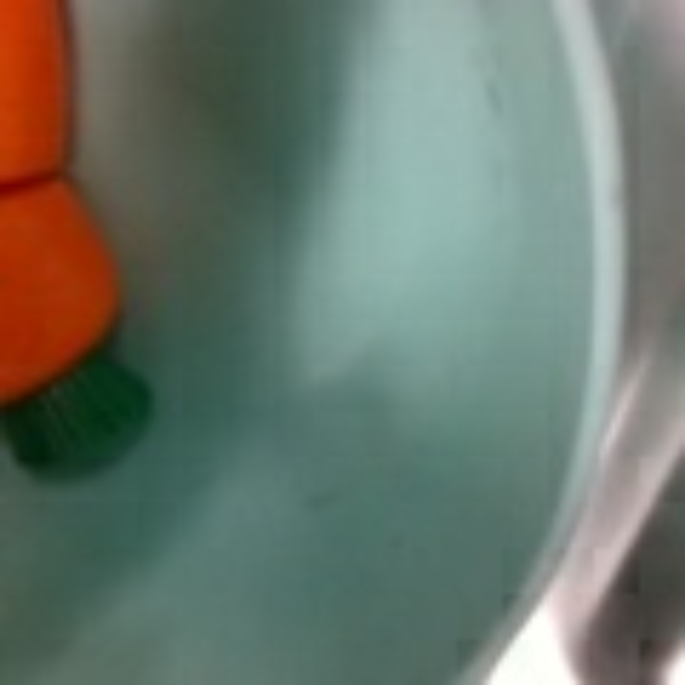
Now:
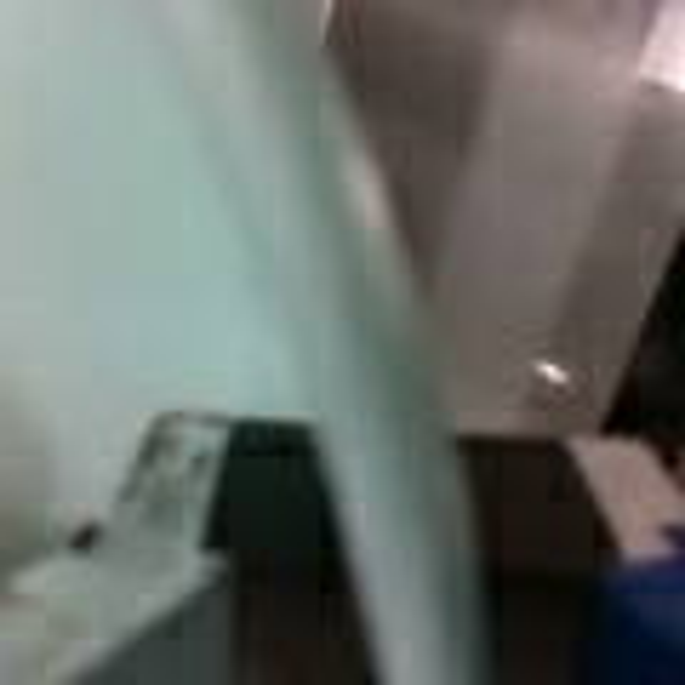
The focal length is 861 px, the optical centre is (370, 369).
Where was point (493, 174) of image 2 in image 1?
out of view
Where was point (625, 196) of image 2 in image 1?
out of view
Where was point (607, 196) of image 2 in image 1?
out of view
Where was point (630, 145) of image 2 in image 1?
out of view
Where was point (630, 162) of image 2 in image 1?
out of view
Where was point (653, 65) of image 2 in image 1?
out of view
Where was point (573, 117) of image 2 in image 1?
out of view
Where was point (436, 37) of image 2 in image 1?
out of view
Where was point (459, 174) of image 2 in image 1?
out of view
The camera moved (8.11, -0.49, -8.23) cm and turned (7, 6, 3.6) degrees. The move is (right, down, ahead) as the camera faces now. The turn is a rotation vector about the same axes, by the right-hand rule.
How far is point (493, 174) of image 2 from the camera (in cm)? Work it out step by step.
Match in image 1: out of view, so can't triangulate
Depth ≈ 22.9 cm
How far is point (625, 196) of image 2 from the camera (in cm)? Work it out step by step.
Match in image 1: out of view, so can't triangulate
Depth ≈ 22.2 cm
